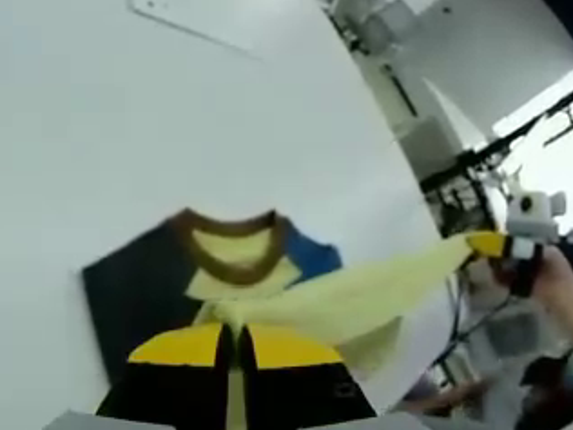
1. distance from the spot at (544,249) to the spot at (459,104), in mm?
4590 millimetres
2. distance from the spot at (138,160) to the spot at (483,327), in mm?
1553 millimetres
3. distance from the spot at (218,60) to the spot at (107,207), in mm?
306 millimetres
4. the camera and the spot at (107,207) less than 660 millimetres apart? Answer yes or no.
yes
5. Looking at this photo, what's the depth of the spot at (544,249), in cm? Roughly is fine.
43 centimetres
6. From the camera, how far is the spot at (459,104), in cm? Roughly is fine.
439 centimetres
